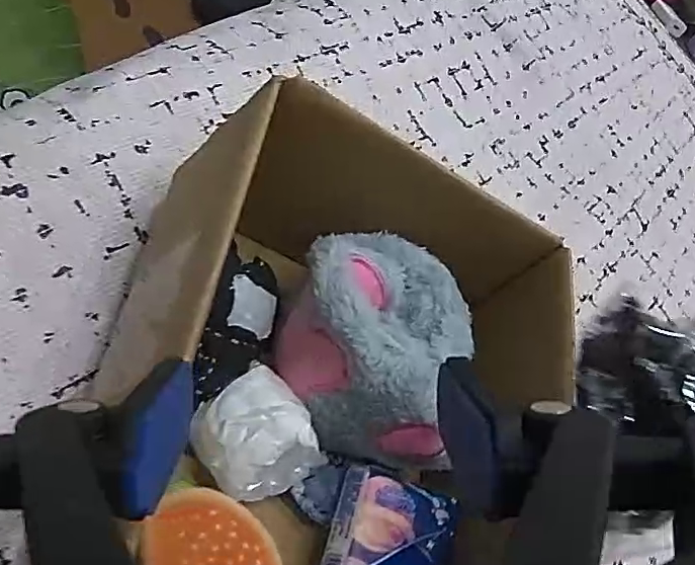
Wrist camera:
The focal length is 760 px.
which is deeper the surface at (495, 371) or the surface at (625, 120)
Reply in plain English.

In this photo, of the surface at (495, 371) and the surface at (625, 120), the more distant one is the surface at (625, 120).

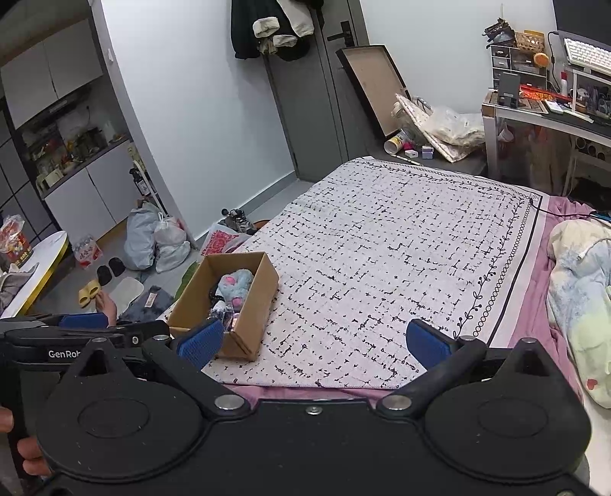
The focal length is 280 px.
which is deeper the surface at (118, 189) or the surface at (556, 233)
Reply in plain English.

In this photo, of the surface at (118, 189) and the surface at (556, 233), the more distant one is the surface at (118, 189).

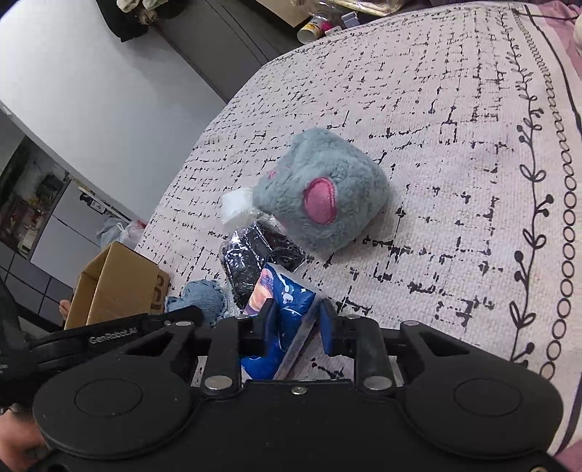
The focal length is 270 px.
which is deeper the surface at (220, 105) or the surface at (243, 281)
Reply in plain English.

In this photo, of the surface at (220, 105) and the surface at (243, 281), the more distant one is the surface at (220, 105).

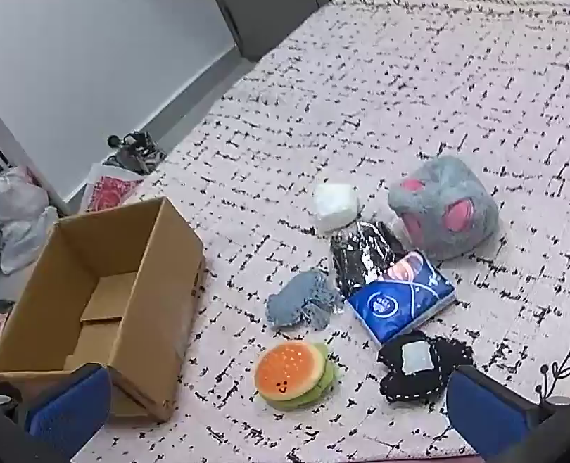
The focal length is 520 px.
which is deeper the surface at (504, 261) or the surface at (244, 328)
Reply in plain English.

In this photo, of the surface at (504, 261) and the surface at (244, 328), the more distant one is the surface at (244, 328).

